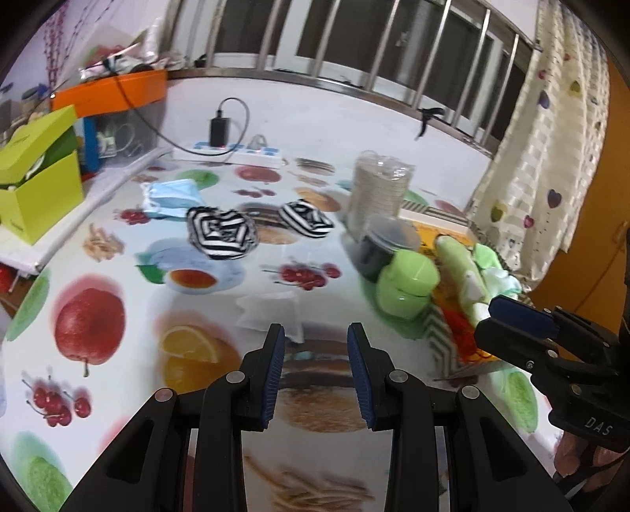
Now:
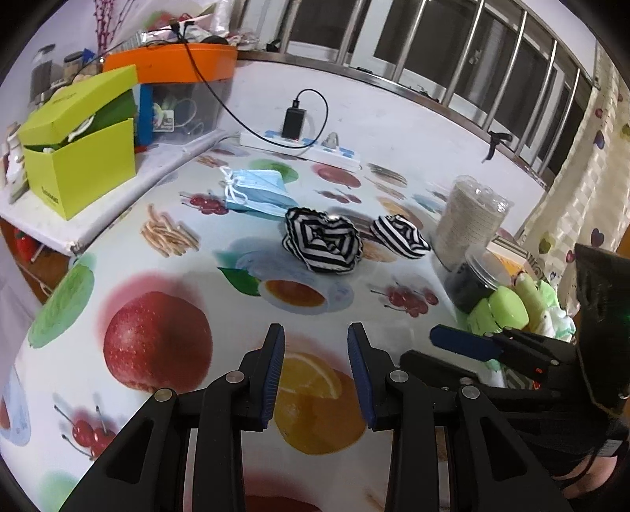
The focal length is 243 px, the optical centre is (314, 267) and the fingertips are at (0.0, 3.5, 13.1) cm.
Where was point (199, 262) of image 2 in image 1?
[122, 263]
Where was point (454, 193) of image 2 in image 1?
[355, 169]
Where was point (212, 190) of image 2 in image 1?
[139, 204]
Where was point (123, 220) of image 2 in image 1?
[72, 239]
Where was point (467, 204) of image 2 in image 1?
[366, 176]
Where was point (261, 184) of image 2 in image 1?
[171, 193]
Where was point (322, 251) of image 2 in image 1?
[216, 241]
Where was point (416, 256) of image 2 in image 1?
[319, 234]
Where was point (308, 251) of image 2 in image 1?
[206, 242]
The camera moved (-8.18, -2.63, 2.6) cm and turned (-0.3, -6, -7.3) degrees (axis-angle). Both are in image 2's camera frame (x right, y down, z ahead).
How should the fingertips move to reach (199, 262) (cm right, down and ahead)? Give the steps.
Match in image 1: (122, 263)
Lens distortion: too large to triangulate
Depth by eye: about 19.7 cm
Right of the camera: about -10.1 cm
Down from the camera: about -0.5 cm
From the fingertips = (right, down, depth) - fingertips = (-10.1, -0.5, 19.7) - (0.0, 3.5, 13.1) = (-10.1, -4.0, 6.6) cm
Between the fingers? no
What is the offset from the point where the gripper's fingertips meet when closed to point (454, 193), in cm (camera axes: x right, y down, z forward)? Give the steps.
Match in image 1: (355, 169)
Lens distortion: too large to triangulate
Depth by eye: about 27.2 cm
Right of the camera: about 18.5 cm
Down from the camera: about -9.8 cm
From the fingertips = (right, down, depth) - fingertips = (18.5, -9.8, 27.2) - (0.0, 3.5, 13.1) = (18.5, -13.3, 14.1) cm
Between the fingers? no
